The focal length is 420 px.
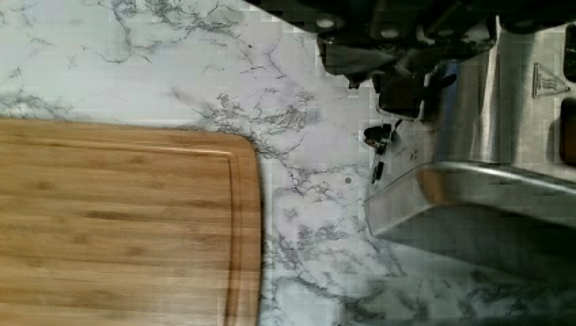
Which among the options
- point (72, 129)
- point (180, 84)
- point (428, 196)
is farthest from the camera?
point (180, 84)

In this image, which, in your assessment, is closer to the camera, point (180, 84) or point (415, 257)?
point (415, 257)

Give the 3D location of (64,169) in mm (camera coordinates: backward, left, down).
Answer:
(-373, 204, 9)

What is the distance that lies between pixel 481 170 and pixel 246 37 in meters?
0.296

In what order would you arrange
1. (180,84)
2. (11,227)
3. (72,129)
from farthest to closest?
(180,84) > (72,129) > (11,227)

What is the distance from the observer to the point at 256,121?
0.416 meters

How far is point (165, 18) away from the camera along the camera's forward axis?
445 mm

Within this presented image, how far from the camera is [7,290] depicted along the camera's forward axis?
0.342m

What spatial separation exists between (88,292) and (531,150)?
1.111ft

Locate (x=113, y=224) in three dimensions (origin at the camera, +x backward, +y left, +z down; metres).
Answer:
(-0.362, 0.156, 0.057)

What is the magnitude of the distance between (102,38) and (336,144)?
0.865 feet

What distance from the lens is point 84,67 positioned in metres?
0.423

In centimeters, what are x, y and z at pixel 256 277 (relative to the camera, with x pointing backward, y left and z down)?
(-35.6, 3.3, 10.1)

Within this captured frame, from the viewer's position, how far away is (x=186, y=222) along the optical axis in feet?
1.200

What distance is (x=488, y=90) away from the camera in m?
0.234

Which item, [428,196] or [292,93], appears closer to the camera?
[428,196]

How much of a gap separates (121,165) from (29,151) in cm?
8.3

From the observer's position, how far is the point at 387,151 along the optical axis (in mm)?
335

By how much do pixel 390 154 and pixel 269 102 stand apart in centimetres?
14.9

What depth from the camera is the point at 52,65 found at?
0.421 metres

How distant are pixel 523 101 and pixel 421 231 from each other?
120mm

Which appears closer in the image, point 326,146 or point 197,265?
point 197,265

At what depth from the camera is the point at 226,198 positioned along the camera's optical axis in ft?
1.225
